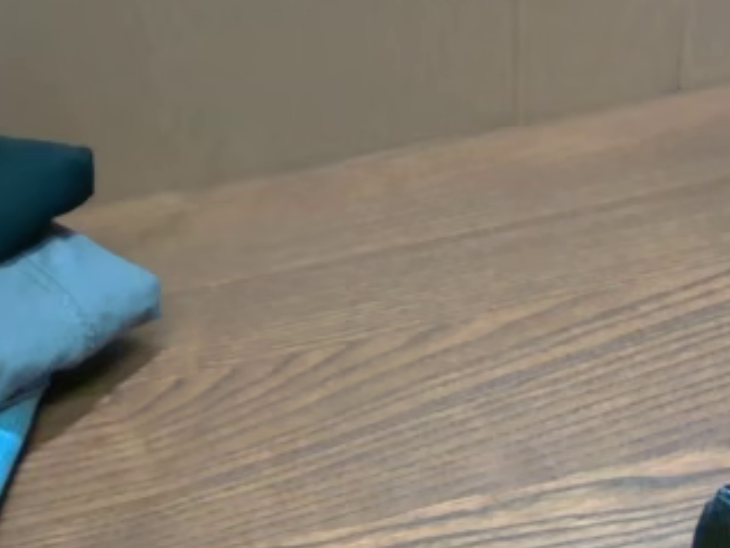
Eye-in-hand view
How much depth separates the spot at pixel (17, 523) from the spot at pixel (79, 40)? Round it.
21 centimeters
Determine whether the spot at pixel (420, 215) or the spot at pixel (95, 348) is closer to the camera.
the spot at pixel (95, 348)
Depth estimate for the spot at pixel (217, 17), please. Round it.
55 centimeters
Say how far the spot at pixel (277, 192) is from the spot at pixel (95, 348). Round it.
24 centimeters
